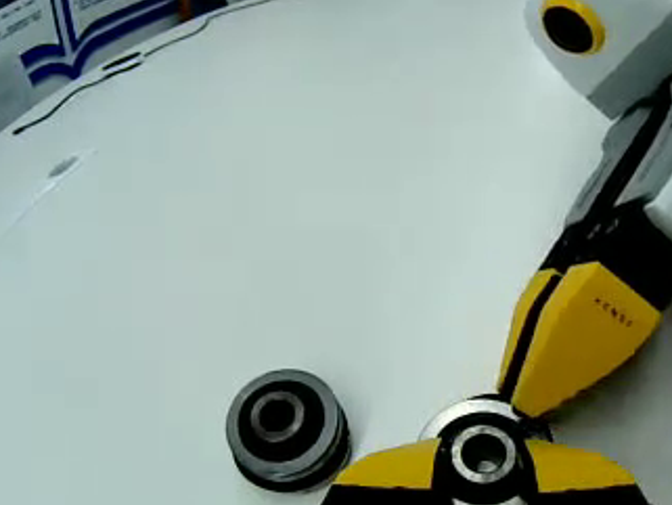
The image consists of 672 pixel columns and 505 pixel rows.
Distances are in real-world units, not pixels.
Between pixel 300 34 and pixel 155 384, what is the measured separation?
0.62 meters

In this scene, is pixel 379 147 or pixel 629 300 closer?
pixel 629 300

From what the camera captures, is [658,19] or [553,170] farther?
[553,170]

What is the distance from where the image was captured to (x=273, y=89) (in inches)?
18.01

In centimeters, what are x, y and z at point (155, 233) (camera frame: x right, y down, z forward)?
(-12.4, -1.1, 28.4)

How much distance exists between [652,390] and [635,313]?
0.06m

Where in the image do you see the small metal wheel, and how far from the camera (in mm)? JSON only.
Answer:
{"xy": [486, 457], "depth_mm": 120}

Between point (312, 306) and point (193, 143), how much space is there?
0.25 m

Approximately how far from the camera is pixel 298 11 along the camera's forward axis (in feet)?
2.82

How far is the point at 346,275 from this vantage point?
21.8cm

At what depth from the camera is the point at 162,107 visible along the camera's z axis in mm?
501

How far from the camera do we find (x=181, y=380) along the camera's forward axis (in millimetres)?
190

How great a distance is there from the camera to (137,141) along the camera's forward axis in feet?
1.42

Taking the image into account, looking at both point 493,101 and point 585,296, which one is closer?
point 585,296

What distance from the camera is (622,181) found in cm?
14.1

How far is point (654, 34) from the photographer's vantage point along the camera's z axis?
0.11 metres

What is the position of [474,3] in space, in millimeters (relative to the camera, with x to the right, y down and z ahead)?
(231, -471, 711)

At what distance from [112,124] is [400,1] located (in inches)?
23.95
